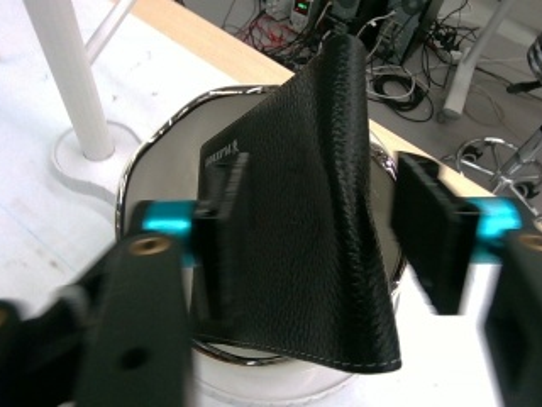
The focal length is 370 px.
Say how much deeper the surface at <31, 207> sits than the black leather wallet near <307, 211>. Something like 130 mm.
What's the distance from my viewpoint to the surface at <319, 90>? Roughly 118 mm from the viewpoint.
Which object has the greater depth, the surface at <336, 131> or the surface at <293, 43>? The surface at <293, 43>.
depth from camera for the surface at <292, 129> Roughly 126 mm.
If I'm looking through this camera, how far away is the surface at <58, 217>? I'd say 243 mm.
